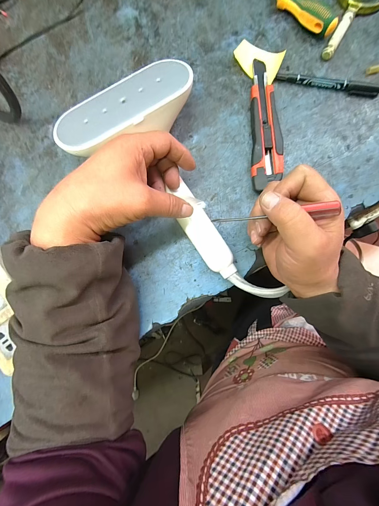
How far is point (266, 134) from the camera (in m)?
0.300
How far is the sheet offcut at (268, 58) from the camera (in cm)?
32.0
